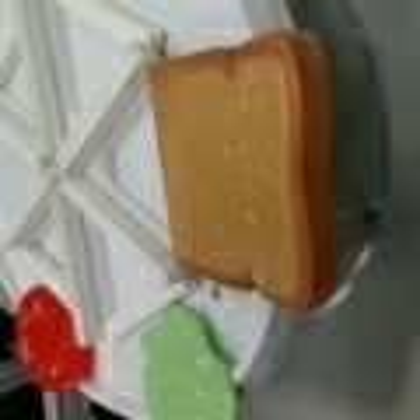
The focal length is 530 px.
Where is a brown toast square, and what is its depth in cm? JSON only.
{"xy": [246, 166], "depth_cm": 16.7}
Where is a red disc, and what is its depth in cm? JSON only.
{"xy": [47, 337], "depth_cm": 32.4}
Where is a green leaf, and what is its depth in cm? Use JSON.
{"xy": [187, 369], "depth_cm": 23.9}
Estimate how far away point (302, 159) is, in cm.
14.9
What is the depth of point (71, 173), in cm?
25.6
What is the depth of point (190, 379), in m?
0.238
